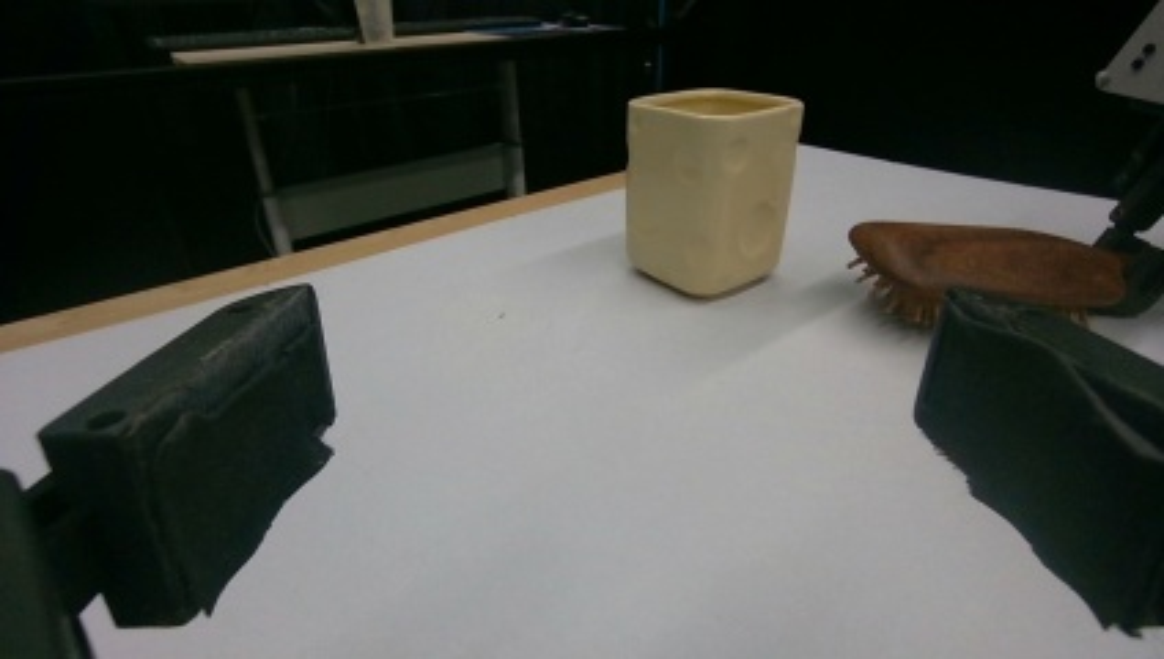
**Question:** Measuring in pixels up from the bottom edge of the photo, is the wooden hairbrush at a greater height than the cup?
**Answer:** no

**Question:** Suppose a tracker confused the two and placed the cup at the wooden hairbrush's location. In the image, is its error toward the left or right?
**Answer:** right

**Question:** In which direction, leftward or rightward from the camera, would a sideways sweep of the wooden hairbrush bring it into contact with the cup?
**Answer:** leftward

